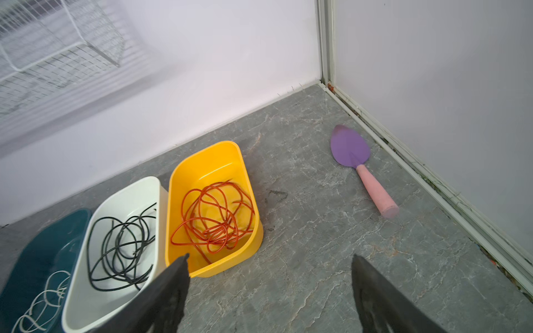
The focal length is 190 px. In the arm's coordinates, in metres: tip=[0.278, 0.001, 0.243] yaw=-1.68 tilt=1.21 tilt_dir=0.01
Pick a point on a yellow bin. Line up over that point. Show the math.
Yellow bin: pixel (213, 161)
Going straight down, the gripper lands at: (317, 311)
Offset right in the image: about -0.194 m
Offset up in the image: about 0.271 m
Image right, in the arm's axes = (cos(yaw), sin(yaw)) = (cos(-1.68), sin(-1.68)) = (-0.109, -0.994)
Image up, in the arm's axes = (-sin(yaw), cos(yaw)) = (0.994, -0.109)
Move = offset right * image right + offset up * image up = -0.194 * (-0.109, -0.994) + 0.271 * (0.994, -0.109) = (0.291, 0.163) m
Target = tip + move = (0.278, 0.001) + (0.291, 0.163) = (0.569, 0.164) m
Distance to move = sqrt(0.291^2 + 0.163^2) = 0.334 m
Lined up before moving (within 0.02 m)? 0.334 >= 0.02, so no
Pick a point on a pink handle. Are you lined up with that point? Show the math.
Pink handle: pixel (377, 190)
Going straight down, the gripper lands at: (317, 311)
Offset right in the image: about 0.124 m
Offset up in the image: about 0.139 m
Image right, in the arm's axes = (cos(yaw), sin(yaw)) = (cos(-1.68), sin(-1.68)) = (-0.109, -0.994)
Image up, in the arm's axes = (-sin(yaw), cos(yaw)) = (0.994, -0.109)
Move = offset right * image right + offset up * image up = 0.124 * (-0.109, -0.994) + 0.139 * (0.994, -0.109) = (0.125, -0.138) m
Target = tip + move = (0.278, 0.001) + (0.125, -0.138) = (0.403, -0.137) m
Distance to move = sqrt(0.125^2 + (-0.138)^2) = 0.186 m
Lined up (within 0.02 m)? 0.186 >= 0.02, so no
